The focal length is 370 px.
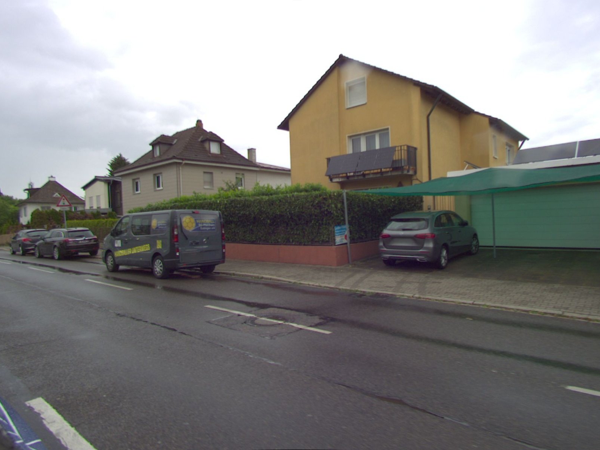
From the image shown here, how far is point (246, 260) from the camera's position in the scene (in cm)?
1424

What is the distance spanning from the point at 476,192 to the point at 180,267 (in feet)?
26.4

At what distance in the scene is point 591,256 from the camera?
11.0 metres

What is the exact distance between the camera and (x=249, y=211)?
13746 mm

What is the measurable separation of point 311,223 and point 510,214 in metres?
7.22

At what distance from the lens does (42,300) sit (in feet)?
26.3

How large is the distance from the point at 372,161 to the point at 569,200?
7.41m

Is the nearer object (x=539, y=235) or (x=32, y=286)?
(x=32, y=286)

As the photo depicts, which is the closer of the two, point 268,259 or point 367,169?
point 268,259

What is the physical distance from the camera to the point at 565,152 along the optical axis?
1214 cm

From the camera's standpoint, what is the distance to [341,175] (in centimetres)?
1746

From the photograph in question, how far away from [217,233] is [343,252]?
13.0ft

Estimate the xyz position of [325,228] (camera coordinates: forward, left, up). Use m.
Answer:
(11.93, -0.81, -0.12)

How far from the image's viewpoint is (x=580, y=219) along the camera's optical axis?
1205 centimetres

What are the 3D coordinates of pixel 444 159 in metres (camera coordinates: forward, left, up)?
(18.75, -7.24, 3.21)

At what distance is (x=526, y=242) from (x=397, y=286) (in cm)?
719

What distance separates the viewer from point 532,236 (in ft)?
42.4

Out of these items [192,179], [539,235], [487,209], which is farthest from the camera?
[192,179]

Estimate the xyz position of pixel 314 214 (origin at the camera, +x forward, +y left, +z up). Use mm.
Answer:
(11892, -445, 327)

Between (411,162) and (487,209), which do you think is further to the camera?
(411,162)

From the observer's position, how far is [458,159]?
20239mm

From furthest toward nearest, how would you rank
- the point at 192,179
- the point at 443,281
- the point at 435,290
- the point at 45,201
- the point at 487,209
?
the point at 45,201 > the point at 192,179 > the point at 487,209 > the point at 443,281 > the point at 435,290

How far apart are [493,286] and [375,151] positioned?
37.9 feet
